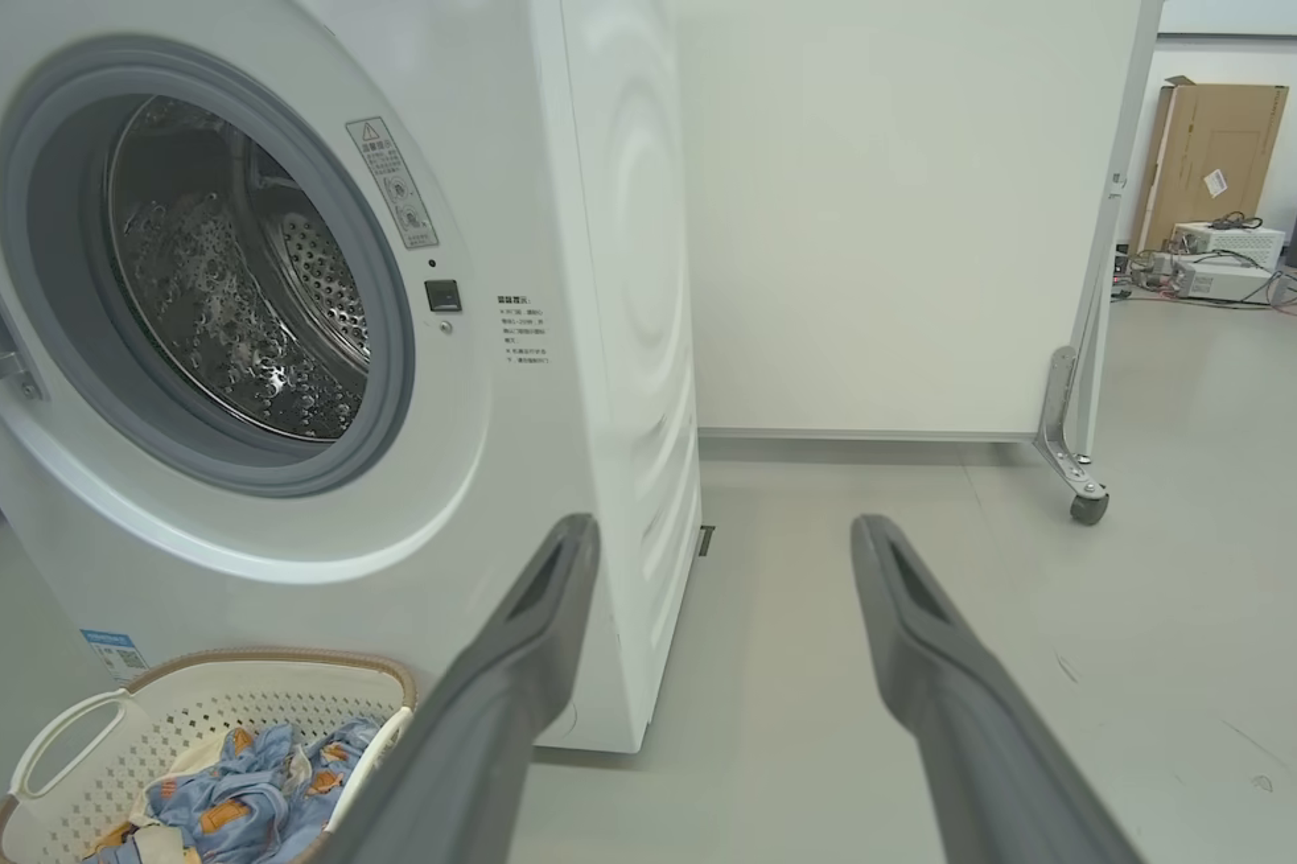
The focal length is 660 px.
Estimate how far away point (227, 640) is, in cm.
60.3
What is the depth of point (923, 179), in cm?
91.0
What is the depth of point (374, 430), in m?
0.482
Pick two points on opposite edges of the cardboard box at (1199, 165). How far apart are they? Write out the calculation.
True size ≈ 46.8 cm
Edges: (1149, 155), (1263, 179)
Apparent size = √((1263 - 1149)² + (179 - 155)²) = 116 px
